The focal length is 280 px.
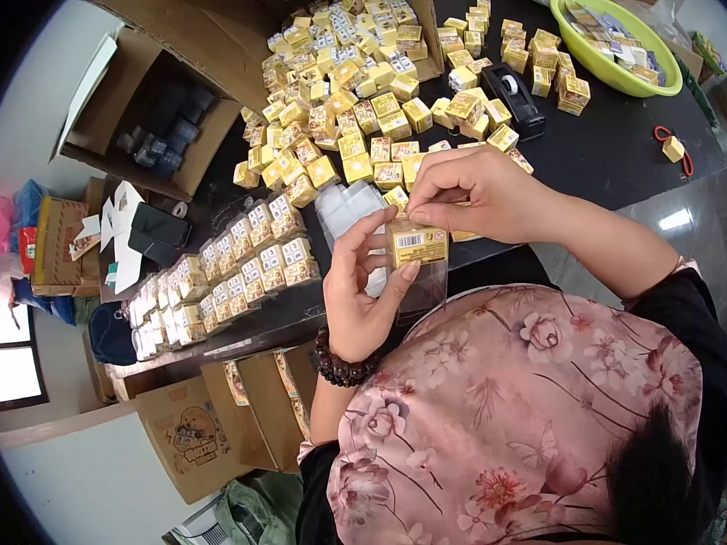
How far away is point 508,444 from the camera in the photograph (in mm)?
152

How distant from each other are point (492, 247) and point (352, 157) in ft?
0.961

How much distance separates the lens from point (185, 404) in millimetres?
976

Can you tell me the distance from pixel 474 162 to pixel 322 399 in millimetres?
293

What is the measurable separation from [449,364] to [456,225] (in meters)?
0.122

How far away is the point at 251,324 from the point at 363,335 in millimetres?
446

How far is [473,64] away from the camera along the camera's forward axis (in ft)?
1.297

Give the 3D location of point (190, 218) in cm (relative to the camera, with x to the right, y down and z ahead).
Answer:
(-50.6, -15.7, 68.7)

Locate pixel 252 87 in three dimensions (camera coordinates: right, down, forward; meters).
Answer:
(-0.233, -0.369, 0.439)

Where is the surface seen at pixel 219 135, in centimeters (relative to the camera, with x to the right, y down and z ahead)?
(-41.8, -38.6, 64.6)

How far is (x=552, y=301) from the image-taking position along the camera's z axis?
0.673ft

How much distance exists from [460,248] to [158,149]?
84.2cm

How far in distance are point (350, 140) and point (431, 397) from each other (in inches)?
17.48

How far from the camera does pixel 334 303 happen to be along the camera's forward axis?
236 mm

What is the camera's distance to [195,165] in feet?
2.227

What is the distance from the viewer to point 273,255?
0.508 meters

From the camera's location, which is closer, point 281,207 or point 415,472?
point 415,472

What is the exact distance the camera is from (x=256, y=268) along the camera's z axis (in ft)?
1.707

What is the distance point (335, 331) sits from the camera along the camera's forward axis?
0.251m
